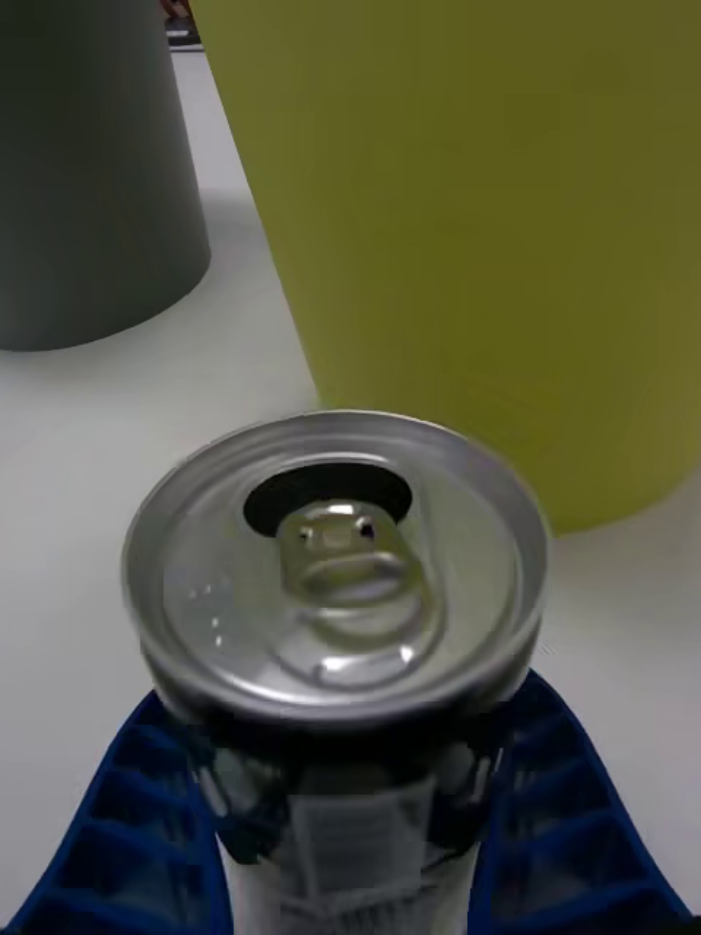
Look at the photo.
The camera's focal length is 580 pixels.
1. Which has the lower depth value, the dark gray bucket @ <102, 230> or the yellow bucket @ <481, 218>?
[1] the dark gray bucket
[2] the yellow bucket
2
